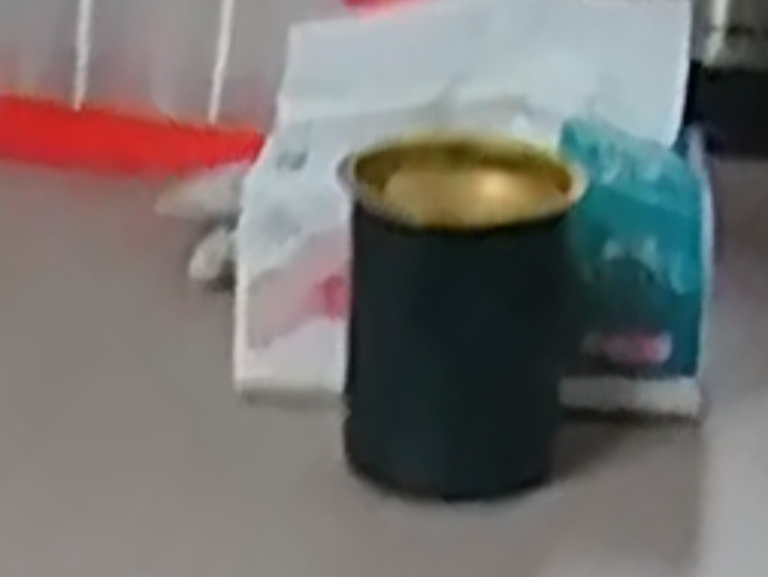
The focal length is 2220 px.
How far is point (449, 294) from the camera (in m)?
0.685
